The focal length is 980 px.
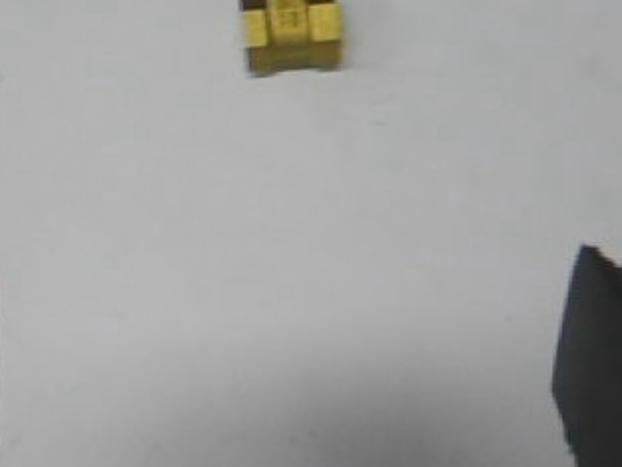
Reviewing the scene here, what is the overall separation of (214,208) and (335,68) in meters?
0.067

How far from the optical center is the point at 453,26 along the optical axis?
0.353 metres

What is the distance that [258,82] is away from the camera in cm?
34.7

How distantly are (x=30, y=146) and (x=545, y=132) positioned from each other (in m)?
0.181

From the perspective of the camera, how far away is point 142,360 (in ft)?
1.073

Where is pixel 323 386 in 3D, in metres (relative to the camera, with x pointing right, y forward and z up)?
(0.004, 0.327, -0.049)

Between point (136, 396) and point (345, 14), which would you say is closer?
point (136, 396)

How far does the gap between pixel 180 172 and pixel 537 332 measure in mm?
131

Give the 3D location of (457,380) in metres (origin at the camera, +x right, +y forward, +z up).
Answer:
(0.047, 0.328, -0.047)

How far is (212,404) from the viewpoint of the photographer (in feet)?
1.065

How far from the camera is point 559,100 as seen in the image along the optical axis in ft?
1.140

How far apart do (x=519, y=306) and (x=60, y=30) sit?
7.41 inches

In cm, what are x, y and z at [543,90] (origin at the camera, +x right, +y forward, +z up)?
(8.3, 34.8, 5.1)

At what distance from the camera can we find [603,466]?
112 millimetres

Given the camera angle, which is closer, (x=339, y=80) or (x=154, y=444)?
(x=154, y=444)

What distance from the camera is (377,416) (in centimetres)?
32.5

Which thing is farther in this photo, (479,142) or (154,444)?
(479,142)

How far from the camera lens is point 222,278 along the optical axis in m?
0.333

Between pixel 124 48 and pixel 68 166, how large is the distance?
0.156ft

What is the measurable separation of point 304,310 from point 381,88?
8.3cm

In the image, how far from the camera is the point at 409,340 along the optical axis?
0.330 metres
